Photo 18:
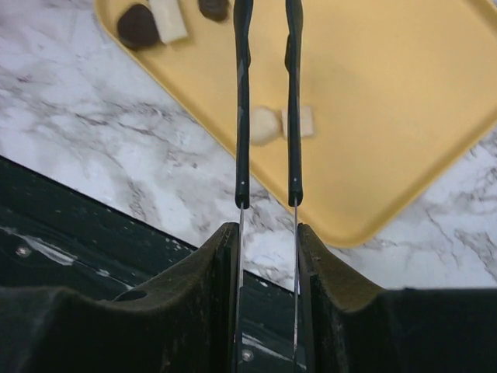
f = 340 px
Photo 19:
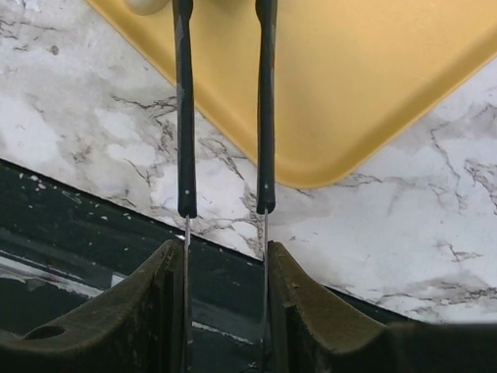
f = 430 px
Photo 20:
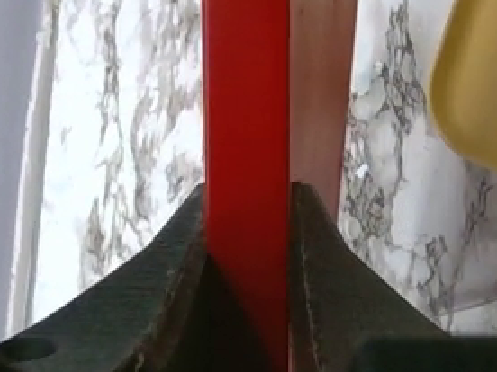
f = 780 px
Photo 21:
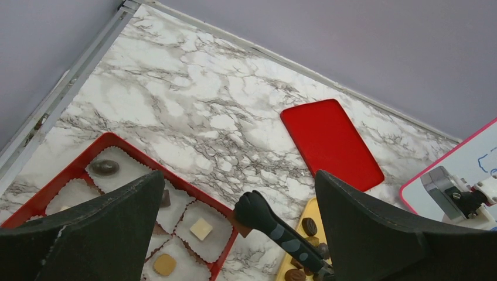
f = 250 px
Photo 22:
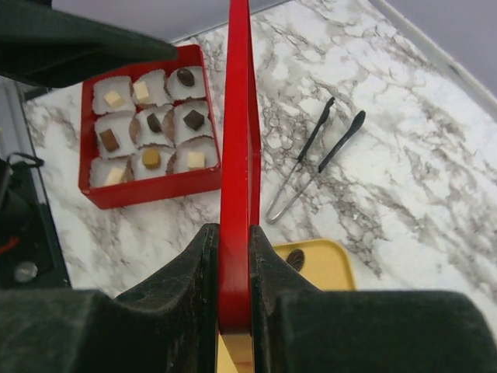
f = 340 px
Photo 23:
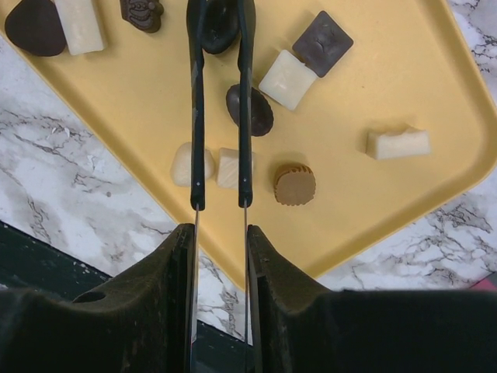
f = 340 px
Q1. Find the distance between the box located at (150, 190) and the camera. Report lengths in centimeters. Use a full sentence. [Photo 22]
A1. Looking through the camera, the box located at (150, 190) is about 47.7 centimetres away.

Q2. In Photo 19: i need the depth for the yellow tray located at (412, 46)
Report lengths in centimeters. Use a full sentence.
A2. The camera sees the yellow tray located at (412, 46) at a depth of 21.8 centimetres.

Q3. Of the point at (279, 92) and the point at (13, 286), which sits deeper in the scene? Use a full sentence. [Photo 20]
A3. Comparing the point at (279, 92) with the point at (13, 286), the object at greater depth is the point at (13, 286).

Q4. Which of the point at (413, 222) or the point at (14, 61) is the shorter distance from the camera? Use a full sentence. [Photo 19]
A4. Out of the point at (413, 222) and the point at (14, 61), closest to the camera is the point at (14, 61).

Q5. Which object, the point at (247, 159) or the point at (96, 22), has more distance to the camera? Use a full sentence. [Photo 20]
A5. For the point at (247, 159) versus the point at (96, 22), the deeper object is the point at (96, 22).

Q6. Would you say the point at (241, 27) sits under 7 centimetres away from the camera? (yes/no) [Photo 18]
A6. No

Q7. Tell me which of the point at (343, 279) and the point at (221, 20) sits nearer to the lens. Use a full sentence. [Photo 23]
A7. Of the point at (343, 279) and the point at (221, 20), the lower depth value goes to the point at (221, 20).

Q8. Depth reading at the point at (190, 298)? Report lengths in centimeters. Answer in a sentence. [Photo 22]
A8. The distance from the camera to the point at (190, 298) comes out to 7.3 centimetres.

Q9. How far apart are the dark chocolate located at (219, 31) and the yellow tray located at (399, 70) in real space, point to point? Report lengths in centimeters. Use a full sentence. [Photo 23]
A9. The distance separating the dark chocolate located at (219, 31) and the yellow tray located at (399, 70) is roughly 12.5 centimetres.

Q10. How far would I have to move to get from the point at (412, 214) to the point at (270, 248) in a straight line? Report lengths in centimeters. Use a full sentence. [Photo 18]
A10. The point at (412, 214) and the point at (270, 248) sit about 13.0 centimetres from each other.

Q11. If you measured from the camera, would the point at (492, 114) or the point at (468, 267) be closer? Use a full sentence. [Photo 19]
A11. Checking the point at (492, 114) against the point at (468, 267), the one with less depth is the point at (492, 114).

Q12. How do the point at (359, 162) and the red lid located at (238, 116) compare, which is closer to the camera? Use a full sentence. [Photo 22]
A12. Between the point at (359, 162) and the red lid located at (238, 116), the one closer to the camera is the red lid located at (238, 116).

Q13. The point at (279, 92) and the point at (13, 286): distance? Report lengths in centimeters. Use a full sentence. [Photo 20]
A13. The point at (279, 92) and the point at (13, 286) are 57.8 centimetres apart.

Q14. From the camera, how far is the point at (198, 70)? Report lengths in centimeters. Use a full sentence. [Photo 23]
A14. Judging by eye, the point at (198, 70) is 15.7 centimetres from the camera.

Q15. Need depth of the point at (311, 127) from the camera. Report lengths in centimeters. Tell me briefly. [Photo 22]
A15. The point at (311, 127) sits 56.1 centimetres from the camera.

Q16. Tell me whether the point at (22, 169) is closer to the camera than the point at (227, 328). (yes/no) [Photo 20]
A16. No

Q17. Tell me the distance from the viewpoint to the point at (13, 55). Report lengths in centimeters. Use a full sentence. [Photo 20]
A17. Along the camera's viewing axis, the point at (13, 55) is 64.7 centimetres out.

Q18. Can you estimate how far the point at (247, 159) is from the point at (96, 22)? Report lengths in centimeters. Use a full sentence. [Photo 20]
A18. In the real scene, the point at (96, 22) and the point at (247, 159) are separated by 50.5 centimetres, point to point.

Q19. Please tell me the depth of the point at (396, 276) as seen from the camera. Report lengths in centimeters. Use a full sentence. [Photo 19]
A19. From where the picture was taken, the point at (396, 276) is about 29.0 centimetres away.

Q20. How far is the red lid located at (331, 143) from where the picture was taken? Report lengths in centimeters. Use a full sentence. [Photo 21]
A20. The camera is separated from the red lid located at (331, 143) by 61.8 centimetres.

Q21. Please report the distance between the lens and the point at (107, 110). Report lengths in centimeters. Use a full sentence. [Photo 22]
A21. From the lens, the point at (107, 110) is about 56.6 centimetres away.

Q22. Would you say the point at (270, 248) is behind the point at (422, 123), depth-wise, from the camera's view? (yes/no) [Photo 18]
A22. Yes

